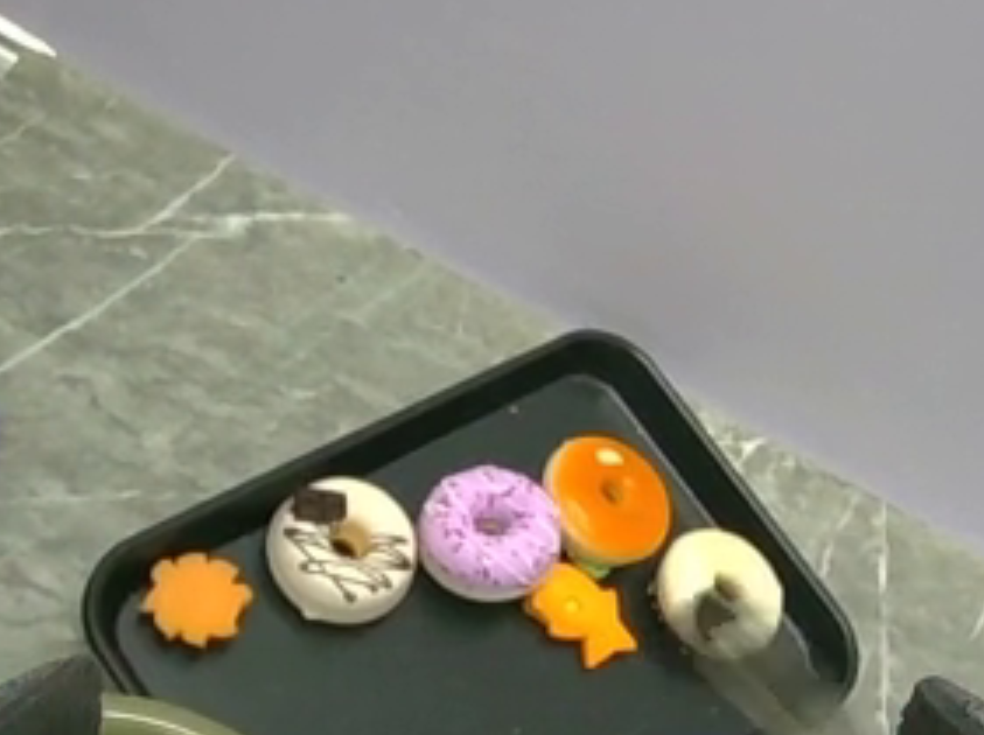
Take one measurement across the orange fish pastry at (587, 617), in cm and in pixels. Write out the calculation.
Actual size ≈ 5.6 cm
Opposite edges: (543, 582), (631, 652)
Size in pixels = √((631 − 543)² + (652 − 582)²) = 112 px
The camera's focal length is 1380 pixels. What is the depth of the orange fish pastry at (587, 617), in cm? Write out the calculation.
Depth = focal length × actual size ÷ size in pixels = 1380 × 5.6 ÷ 112 = 69.0 cm
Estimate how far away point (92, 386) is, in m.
0.630
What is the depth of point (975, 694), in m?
0.777
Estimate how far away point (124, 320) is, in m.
0.653
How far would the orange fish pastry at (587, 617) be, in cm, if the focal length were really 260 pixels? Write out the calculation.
Depth = focal length × actual size ÷ size in pixels = 260 × 5.6 ÷ 112 = 13.0 cm
